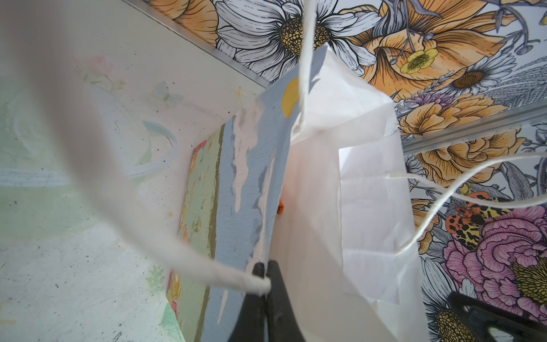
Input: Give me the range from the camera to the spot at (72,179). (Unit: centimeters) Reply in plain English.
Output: The camera sees the spot at (72,179) at a depth of 24.2 centimeters.
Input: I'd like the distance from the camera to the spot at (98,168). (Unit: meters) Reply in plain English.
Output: The spot at (98,168) appears at a camera distance of 0.260 meters.
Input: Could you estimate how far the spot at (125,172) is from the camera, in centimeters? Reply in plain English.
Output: From where the picture was taken, the spot at (125,172) is about 27.5 centimeters away.
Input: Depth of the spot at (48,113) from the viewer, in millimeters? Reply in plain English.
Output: The depth of the spot at (48,113) is 243 millimeters.
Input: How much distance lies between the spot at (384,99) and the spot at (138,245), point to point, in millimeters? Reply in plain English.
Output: Taking depth into account, the spot at (384,99) and the spot at (138,245) are 333 millimeters apart.
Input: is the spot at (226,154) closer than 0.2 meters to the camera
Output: Yes.
